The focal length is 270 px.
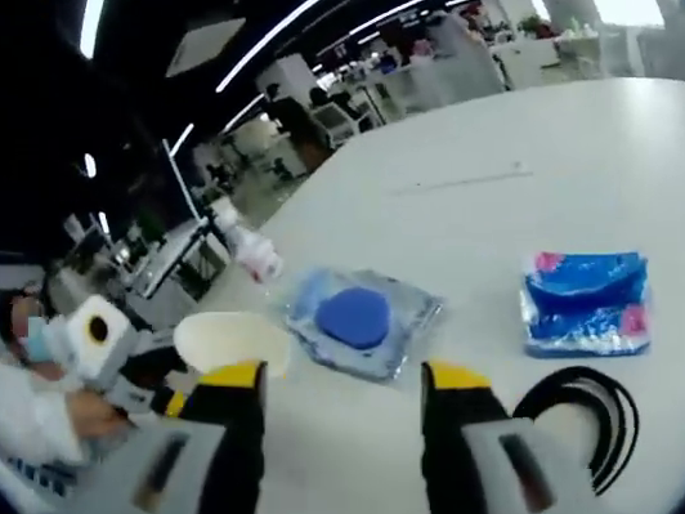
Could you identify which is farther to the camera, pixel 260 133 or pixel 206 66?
pixel 260 133

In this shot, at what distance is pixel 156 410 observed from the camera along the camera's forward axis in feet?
0.503

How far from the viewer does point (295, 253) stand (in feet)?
1.829

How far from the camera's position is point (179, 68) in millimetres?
2422

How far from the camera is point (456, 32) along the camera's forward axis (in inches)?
64.17

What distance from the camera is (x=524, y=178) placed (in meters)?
0.339

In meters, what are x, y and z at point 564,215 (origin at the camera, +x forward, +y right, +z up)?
(0.250, 0.278, 0.048)

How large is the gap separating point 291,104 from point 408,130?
9.571 feet

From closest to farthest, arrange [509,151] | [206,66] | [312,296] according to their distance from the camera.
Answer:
[312,296] < [509,151] < [206,66]

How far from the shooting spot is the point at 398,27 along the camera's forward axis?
2.221 meters

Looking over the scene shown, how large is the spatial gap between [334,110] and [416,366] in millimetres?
2847

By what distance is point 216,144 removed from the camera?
4597mm

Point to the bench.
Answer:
[456, 178]

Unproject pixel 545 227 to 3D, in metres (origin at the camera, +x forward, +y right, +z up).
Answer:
(0.259, 0.246, 0.033)

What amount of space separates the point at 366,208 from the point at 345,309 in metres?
0.271

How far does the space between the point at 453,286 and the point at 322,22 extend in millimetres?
5758

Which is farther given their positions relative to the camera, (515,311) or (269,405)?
(269,405)

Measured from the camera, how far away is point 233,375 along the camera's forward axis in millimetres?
94
